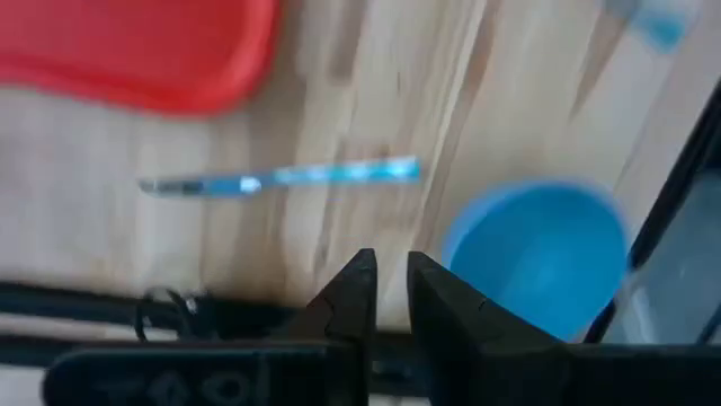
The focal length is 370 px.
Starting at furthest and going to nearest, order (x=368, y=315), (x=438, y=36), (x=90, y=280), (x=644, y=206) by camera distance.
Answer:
(x=644, y=206), (x=90, y=280), (x=438, y=36), (x=368, y=315)

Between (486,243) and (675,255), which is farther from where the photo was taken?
(675,255)

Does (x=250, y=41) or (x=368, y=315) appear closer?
(x=368, y=315)

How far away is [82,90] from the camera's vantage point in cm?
24.7

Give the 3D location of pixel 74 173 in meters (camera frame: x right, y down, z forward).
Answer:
(-0.227, -0.026, 0.285)

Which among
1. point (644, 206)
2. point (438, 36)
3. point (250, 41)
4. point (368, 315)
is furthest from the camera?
point (644, 206)

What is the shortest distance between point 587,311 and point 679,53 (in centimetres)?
23.3

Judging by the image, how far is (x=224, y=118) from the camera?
11.20 inches

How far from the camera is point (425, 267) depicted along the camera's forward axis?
0.093 metres

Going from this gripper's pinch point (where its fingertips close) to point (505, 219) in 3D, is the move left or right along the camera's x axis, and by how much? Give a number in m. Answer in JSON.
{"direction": "right", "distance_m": 0.103}

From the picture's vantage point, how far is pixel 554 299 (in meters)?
0.313

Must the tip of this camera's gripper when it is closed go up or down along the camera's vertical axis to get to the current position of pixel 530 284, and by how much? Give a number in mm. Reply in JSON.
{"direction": "down", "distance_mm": 50}

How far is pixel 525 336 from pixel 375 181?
10.23 inches

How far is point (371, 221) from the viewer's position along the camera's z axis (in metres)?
0.329

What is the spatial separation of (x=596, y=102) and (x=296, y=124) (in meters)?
0.258

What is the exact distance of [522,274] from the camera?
1.032 feet

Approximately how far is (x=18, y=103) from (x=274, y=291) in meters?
0.242

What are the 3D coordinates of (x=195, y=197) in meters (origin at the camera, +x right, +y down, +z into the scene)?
(-0.139, -0.007, 0.303)

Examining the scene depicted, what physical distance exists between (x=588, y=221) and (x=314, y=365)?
307 millimetres

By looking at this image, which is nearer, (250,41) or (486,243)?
(250,41)

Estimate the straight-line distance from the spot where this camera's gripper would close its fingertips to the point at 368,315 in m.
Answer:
0.035

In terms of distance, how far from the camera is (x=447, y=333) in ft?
0.234

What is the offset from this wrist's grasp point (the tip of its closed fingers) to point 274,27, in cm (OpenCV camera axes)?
(-7.1, -14.2, 14.1)

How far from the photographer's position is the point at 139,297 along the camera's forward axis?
1.077 ft

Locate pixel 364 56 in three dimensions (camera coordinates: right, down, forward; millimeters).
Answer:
(1, -115, 281)

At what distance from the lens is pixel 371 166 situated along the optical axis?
1.020 feet

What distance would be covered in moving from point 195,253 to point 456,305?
29.9cm
